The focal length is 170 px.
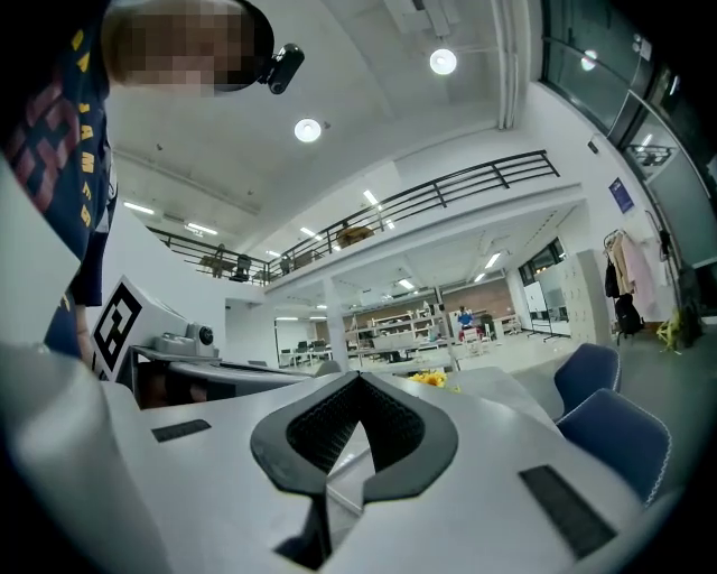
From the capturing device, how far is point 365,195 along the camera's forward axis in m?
5.293

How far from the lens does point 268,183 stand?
4262 millimetres

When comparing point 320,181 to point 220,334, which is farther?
point 320,181

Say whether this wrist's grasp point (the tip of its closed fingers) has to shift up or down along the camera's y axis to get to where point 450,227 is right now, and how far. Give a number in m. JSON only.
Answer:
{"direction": "up", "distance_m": 1.085}

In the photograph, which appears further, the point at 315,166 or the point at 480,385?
the point at 315,166

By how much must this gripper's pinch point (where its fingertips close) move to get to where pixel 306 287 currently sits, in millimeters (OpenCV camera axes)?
(-1296, -95, 3938)

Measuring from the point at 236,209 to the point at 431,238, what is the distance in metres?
6.296

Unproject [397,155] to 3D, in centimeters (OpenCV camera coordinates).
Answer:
(90.0, -319.7, 336.0)

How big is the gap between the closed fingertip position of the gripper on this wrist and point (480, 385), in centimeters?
93.3

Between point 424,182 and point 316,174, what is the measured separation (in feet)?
9.399

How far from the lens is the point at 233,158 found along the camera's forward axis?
325.8 cm

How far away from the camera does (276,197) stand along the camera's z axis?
4.781 m

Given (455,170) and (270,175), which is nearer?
(455,170)

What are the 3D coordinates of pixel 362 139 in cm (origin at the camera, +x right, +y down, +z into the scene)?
(7.4, -367.9, 335.0)

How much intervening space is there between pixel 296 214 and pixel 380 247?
3394 mm

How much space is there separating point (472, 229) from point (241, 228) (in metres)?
7.522

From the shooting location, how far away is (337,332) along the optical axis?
332.1 centimetres

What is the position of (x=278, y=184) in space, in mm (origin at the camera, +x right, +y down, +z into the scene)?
(-2473, -3205, 4388)

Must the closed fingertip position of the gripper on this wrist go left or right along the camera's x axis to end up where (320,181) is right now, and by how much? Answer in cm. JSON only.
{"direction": "left", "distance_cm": 105.5}

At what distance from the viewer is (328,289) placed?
11.576ft

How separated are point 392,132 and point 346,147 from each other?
119.0 cm

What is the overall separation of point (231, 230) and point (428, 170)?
284.78 inches

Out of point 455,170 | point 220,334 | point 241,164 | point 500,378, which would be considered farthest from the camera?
point 241,164

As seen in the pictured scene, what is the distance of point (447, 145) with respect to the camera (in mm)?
2937

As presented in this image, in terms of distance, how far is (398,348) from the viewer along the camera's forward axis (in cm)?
280.4

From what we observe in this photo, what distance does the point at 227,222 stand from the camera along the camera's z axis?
529.9 centimetres

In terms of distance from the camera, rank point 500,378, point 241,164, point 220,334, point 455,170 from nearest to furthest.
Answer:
point 500,378 → point 220,334 → point 455,170 → point 241,164
